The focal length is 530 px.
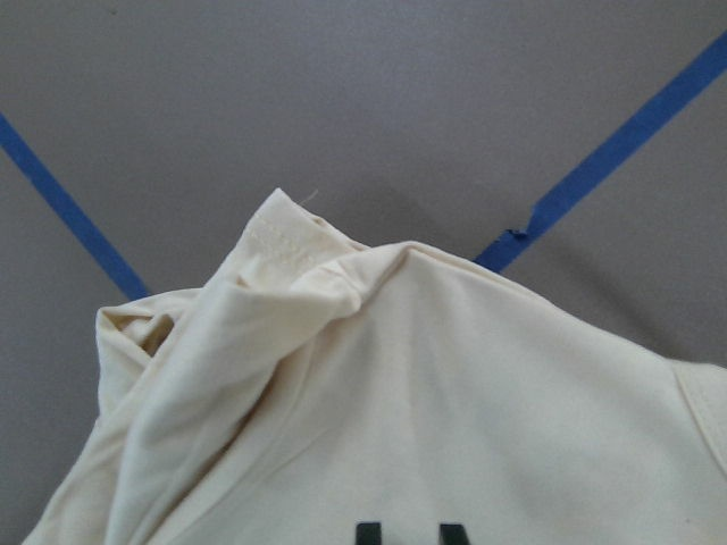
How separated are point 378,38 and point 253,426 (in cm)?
15.3

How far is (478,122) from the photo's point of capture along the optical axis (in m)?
0.194

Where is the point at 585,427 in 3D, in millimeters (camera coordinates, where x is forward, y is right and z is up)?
(175, 73, -52)

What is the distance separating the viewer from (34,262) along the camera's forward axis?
0.231 m

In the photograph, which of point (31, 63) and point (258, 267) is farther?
point (31, 63)

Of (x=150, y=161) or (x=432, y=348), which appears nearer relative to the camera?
(x=432, y=348)

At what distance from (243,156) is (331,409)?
0.347 ft

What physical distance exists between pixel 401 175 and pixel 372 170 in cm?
1.2

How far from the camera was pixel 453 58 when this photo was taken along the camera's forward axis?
196 millimetres

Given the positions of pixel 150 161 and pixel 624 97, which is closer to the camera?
pixel 624 97

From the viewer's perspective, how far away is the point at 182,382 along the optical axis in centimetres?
17.6

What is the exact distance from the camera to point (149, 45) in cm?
22.2

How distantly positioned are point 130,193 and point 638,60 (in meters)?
0.203

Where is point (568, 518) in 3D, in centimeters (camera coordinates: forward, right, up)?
(17.6, 6.8, -8.3)

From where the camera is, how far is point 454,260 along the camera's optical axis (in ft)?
0.604

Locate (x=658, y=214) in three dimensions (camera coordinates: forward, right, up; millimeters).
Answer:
(182, 101, 20)

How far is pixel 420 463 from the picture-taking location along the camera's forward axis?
18.5 centimetres

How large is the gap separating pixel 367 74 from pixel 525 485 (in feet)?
0.526

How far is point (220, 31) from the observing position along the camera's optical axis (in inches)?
8.49

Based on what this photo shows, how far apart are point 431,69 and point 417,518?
0.162 m

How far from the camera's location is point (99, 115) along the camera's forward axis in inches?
8.90
